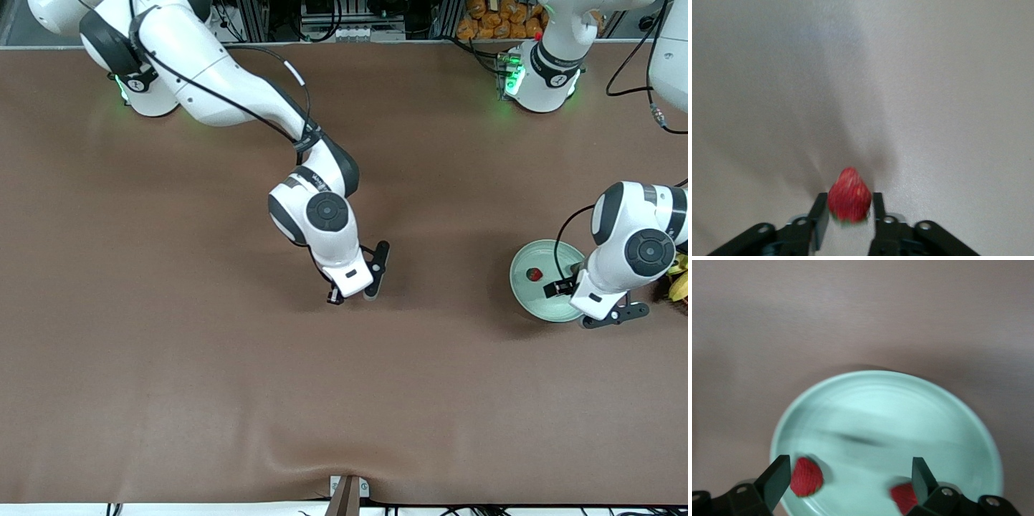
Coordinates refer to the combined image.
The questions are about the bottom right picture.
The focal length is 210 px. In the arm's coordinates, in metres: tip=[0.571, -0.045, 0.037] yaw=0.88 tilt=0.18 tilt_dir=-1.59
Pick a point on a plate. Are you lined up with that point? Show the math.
Plate: pixel (895, 409)
Where the gripper would land: (859, 446)
Error right in the picture ≈ 0.034 m
Error up in the picture ≈ 0.039 m
Picture right, in the arm's axes = (cos(yaw), sin(yaw)) = (cos(0.88), sin(0.88)) = (0.637, 0.771)
Picture up, in the arm's axes = (-sin(yaw), cos(yaw)) = (-0.771, 0.637)
Move = error right * picture right + error up * picture up = 0.034 * (0.637, 0.771) + 0.039 * (-0.771, 0.637) = (-0.008, 0.051) m
New position = tip + move = (0.571, -0.045) + (-0.008, 0.051) = (0.563, 0.006) m
Distance to move = sqrt((-0.008)^2 + 0.051^2) = 0.052 m
Lined up (within 0.02 m)? 0.052 >= 0.02, so no
